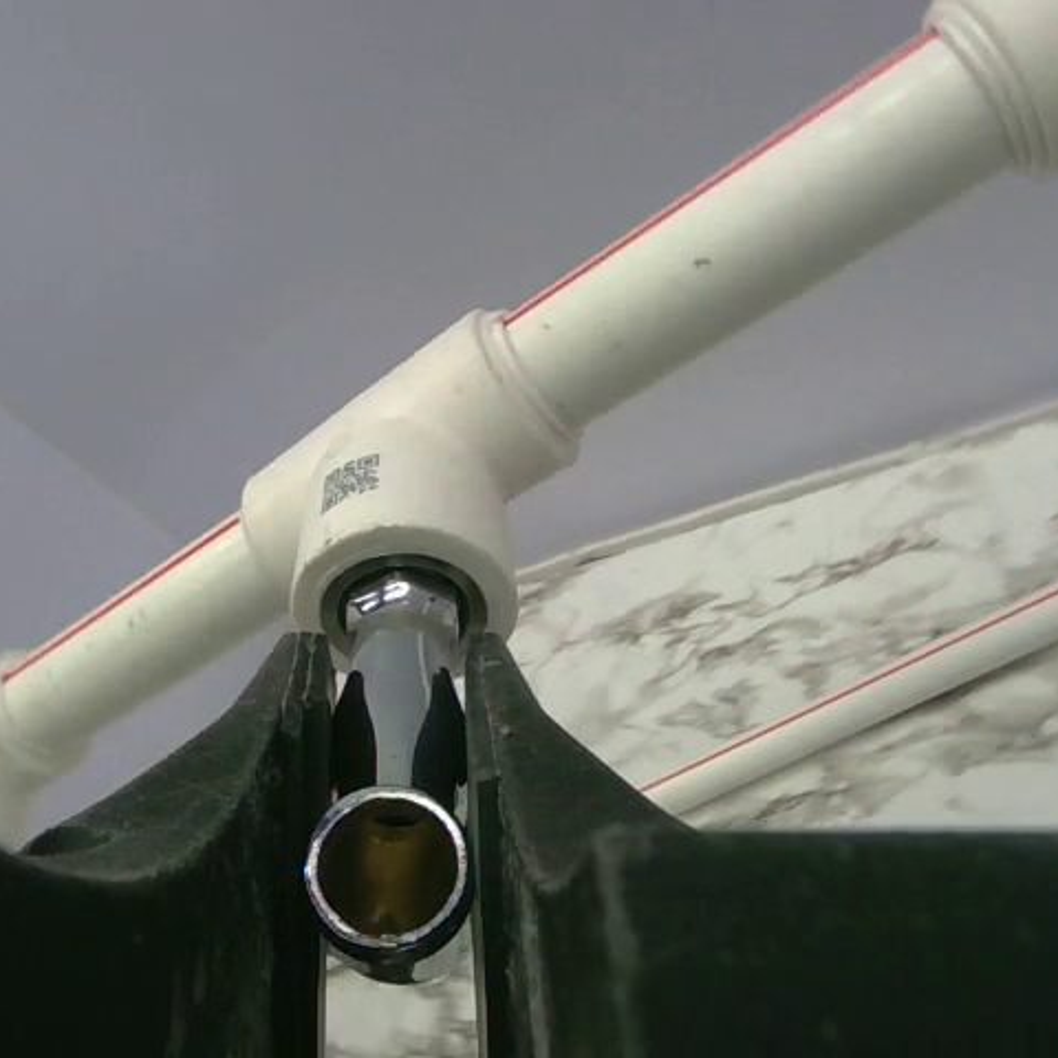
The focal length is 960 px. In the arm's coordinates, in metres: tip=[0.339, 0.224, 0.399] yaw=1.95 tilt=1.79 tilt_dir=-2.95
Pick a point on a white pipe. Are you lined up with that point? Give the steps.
White pipe: at (902, 142)
Going straight down, the gripper lands: below the image
Gap right in the image ≈ 0.101 m
Gap up in the image ≈ 0.032 m
Image right, in the arm's axes = (cos(yaw), sin(yaw)) = (cos(1.95), sin(1.95)) = (-0.370, 0.929)
Image up, in the arm's axes = (-sin(yaw), cos(yaw)) = (-0.929, -0.370)
Move = gap right * image right + gap up * image up = 0.101 * (-0.370, 0.929) + 0.032 * (-0.929, -0.370) = (-0.067, 0.082) m
New position = tip + move = (0.339, 0.224) + (-0.067, 0.082) = (0.272, 0.306) m
Distance to move = sqrt((-0.067)^2 + 0.082^2) = 0.106 m
Lined up (within 0.02 m)? 0.106 >= 0.02, so no
